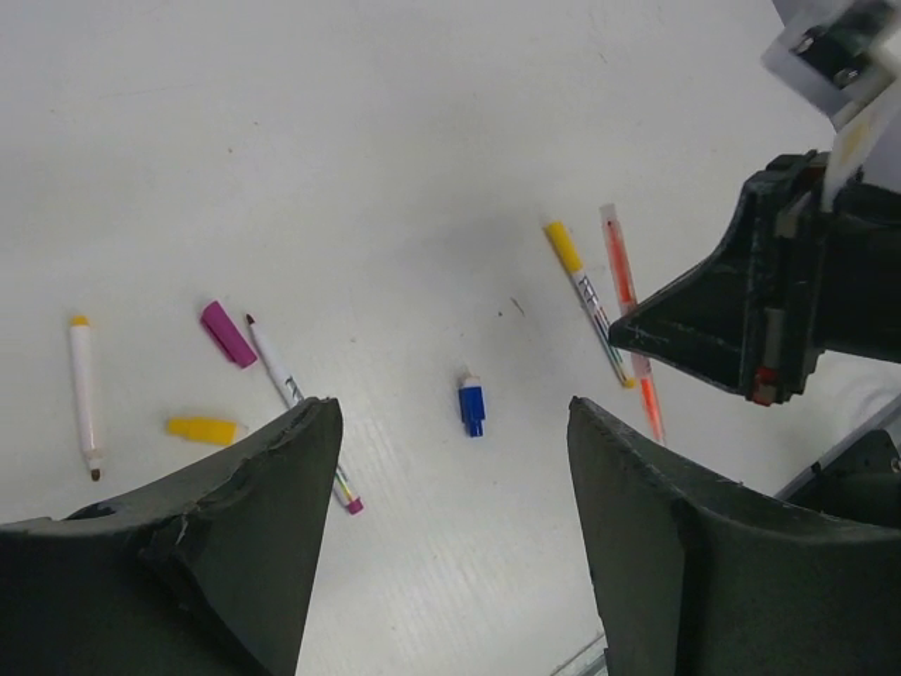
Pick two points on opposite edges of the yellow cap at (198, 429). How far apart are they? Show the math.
Real size ≈ 3.8 cm
Edge pixels: (166, 425), (237, 434)
Apparent size = √((237 − 166)² + (434 − 425)²) = 72 px
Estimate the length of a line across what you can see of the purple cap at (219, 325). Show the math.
Real size ≈ 4.4 cm
Edge pixels: (204, 304), (248, 366)
Apparent size = √((248 − 204)² + (366 − 304)²) = 76 px
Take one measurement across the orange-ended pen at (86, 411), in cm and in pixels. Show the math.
Real size ≈ 8.8 cm
Edge pixels: (78, 316), (93, 478)
Apparent size = √((93 − 78)² + (478 − 316)²) = 163 px
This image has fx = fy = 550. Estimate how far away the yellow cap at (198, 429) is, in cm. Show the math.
Distance = focal length × real size ÷ apparent size = 550 × 3.8 ÷ 72 = 29.0 cm
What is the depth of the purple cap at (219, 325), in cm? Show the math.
Distance = focal length × real size ÷ apparent size = 550 × 4.4 ÷ 76 = 31.8 cm
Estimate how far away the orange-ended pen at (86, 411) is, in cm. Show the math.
Distance = focal length × real size ÷ apparent size = 550 × 8.8 ÷ 163 = 29.7 cm
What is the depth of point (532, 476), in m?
0.385
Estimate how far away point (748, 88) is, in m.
0.572
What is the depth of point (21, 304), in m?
0.291
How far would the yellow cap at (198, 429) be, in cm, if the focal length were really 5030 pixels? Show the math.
Distance = focal length × real size ÷ apparent size = 5030 × 3.8 ÷ 72 = 265.5 cm
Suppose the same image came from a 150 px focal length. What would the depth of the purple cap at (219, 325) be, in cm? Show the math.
Distance = focal length × real size ÷ apparent size = 150 × 4.4 ÷ 76 = 8.7 cm
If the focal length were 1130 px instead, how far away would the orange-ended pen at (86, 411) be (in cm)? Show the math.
Distance = focal length × real size ÷ apparent size = 1130 × 8.8 ÷ 163 = 61.0 cm
